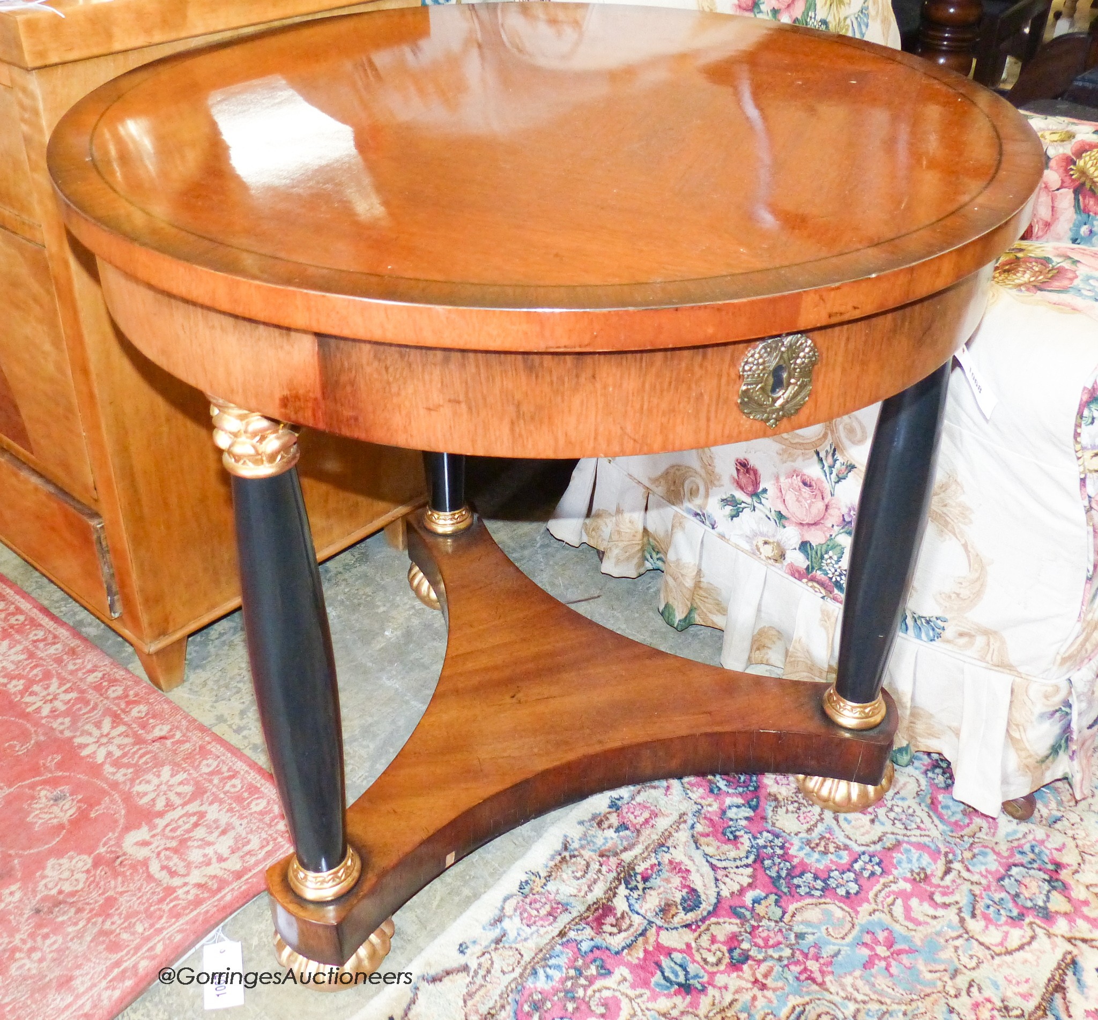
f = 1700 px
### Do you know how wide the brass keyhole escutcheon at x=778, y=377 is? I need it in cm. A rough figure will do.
7 centimeters

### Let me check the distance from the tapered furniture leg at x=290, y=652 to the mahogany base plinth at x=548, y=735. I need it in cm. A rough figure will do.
43 centimeters

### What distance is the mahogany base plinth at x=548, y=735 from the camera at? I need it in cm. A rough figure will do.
178 centimeters

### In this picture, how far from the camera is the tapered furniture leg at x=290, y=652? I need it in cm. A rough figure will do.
143 centimeters

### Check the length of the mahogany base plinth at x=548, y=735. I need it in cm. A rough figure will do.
69 centimeters

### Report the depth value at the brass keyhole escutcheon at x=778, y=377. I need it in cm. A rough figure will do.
127 centimeters

